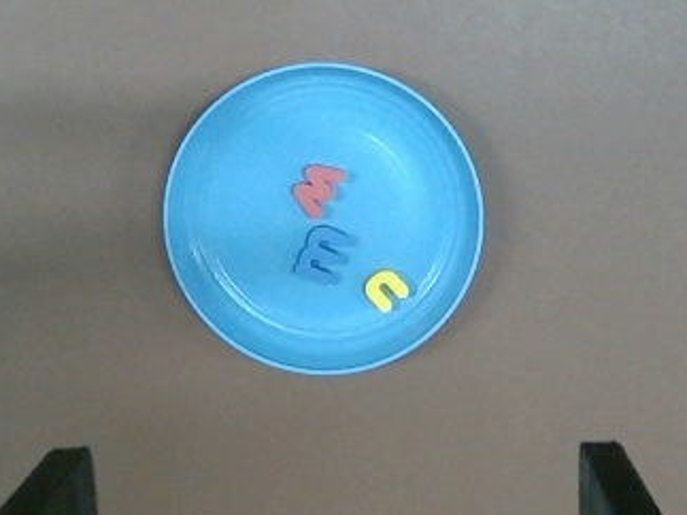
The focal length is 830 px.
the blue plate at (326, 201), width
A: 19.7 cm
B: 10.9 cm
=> A
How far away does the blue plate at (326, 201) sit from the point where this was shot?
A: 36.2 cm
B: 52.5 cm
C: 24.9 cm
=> B
